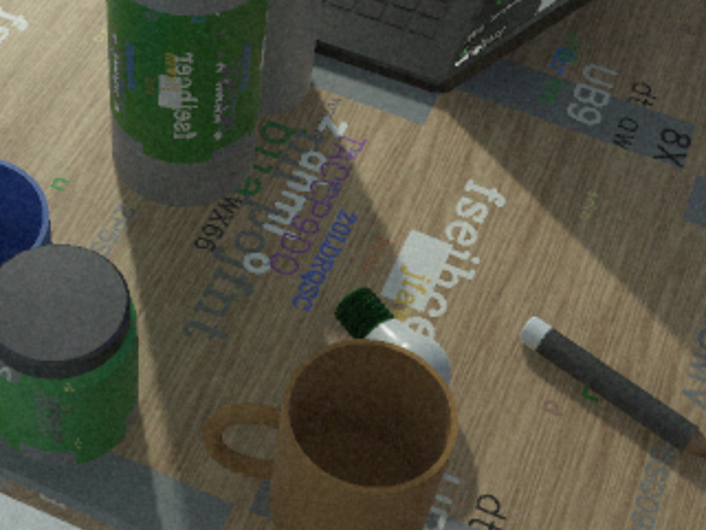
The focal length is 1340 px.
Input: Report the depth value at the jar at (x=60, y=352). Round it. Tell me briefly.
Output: 0.61 m from the camera.
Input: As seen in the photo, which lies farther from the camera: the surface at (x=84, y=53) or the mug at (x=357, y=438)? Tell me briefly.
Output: The surface at (x=84, y=53).
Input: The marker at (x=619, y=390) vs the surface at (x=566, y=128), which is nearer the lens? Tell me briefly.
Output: The marker at (x=619, y=390) is the nearer one.
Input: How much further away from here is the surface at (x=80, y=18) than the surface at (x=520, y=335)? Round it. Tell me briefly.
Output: The surface at (x=80, y=18) is farther by 0.12 m.
